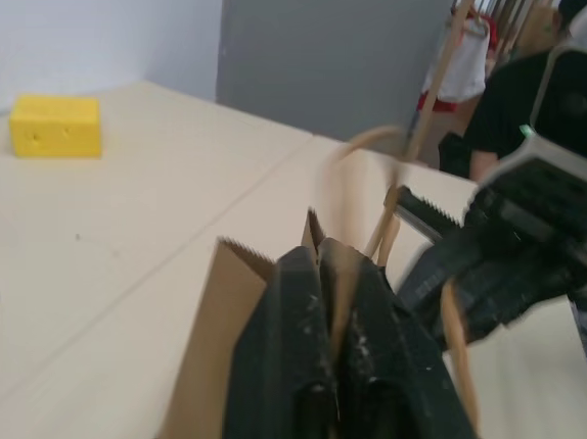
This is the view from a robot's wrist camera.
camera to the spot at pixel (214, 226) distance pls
0.422 meters

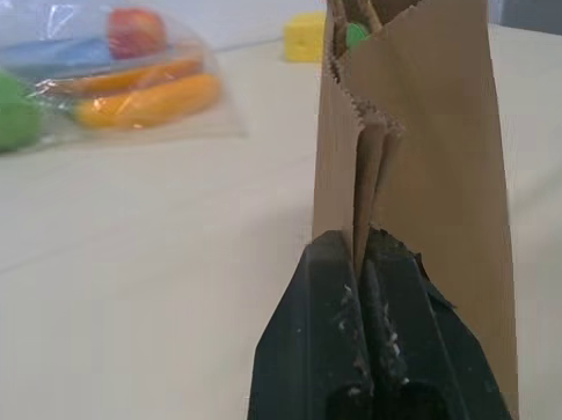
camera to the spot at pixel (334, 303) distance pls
0.065 meters

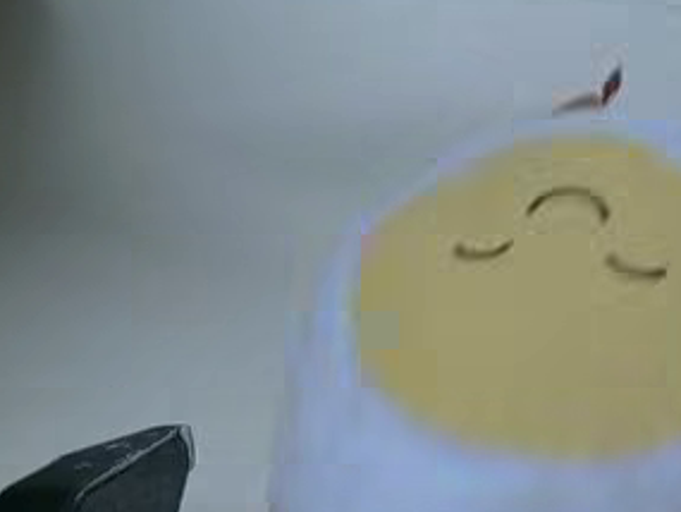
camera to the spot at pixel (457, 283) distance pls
0.105 meters

